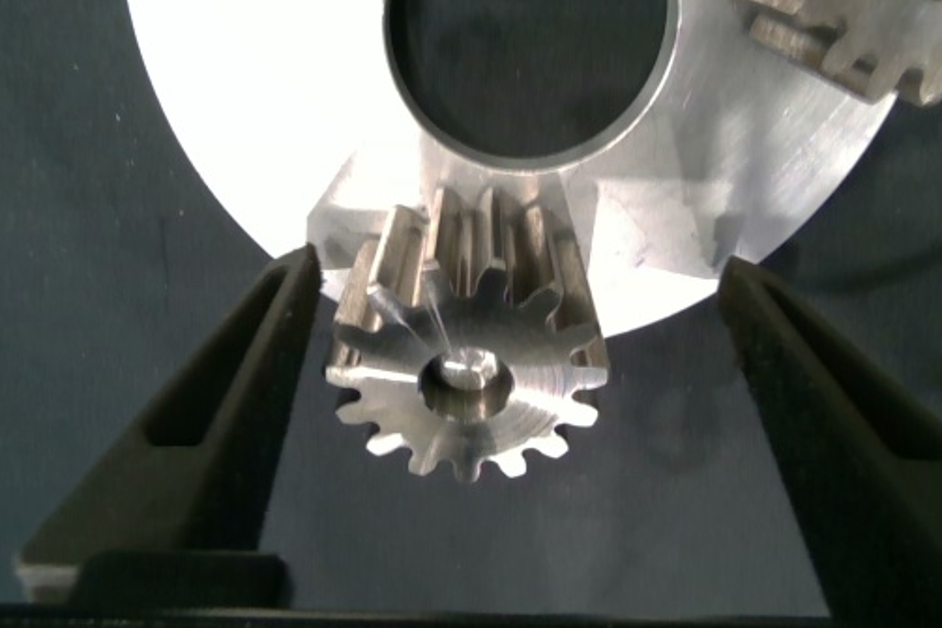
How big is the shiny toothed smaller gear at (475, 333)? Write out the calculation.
True span ≈ 4.9 cm
Edges: (326, 375), (590, 302)
Apparent span = sqrt((590 - 326)^2 + (375 - 302)^2) = 274 px
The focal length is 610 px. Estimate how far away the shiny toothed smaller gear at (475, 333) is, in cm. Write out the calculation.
Distance = focal length * true span / apparent span = 610 * 4.9 / 274 = 10.9 cm
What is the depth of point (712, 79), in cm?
11.0
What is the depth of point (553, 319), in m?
0.109
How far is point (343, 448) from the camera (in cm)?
17.1
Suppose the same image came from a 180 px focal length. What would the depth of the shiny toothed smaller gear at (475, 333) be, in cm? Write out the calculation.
Distance = focal length * true span / apparent span = 180 * 4.9 / 274 = 3.2 cm
